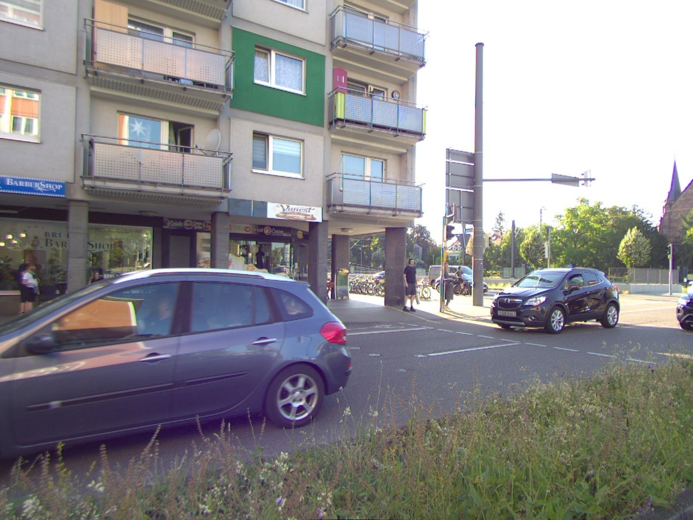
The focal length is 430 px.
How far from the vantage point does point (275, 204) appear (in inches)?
565

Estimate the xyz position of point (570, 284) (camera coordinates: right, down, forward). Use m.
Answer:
(6.05, 0.62, 11.37)

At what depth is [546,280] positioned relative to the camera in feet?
42.7

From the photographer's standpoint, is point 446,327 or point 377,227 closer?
point 446,327

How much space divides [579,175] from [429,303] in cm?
1197

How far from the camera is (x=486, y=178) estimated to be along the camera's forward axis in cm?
1983

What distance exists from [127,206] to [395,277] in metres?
9.91

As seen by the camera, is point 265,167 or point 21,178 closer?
point 21,178

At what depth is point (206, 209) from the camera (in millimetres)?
13946

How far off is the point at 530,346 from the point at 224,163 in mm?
9729

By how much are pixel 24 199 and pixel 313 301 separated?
1222 centimetres

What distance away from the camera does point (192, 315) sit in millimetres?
4225

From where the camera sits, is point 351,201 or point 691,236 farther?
point 691,236

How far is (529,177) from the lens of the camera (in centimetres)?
2089

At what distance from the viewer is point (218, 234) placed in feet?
44.5

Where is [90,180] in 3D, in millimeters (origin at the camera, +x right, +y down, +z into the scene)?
(-6601, -1966, 11188)

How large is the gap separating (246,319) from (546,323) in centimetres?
1025

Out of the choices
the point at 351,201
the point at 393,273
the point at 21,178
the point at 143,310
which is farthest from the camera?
the point at 393,273

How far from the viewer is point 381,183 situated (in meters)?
15.4

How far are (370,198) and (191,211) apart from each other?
6202 millimetres

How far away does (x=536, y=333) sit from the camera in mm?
10165

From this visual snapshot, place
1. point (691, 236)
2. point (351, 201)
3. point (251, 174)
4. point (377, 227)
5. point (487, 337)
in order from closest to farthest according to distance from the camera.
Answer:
point (487, 337), point (251, 174), point (351, 201), point (377, 227), point (691, 236)

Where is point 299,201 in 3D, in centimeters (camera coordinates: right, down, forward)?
(-161, -193, 1480)
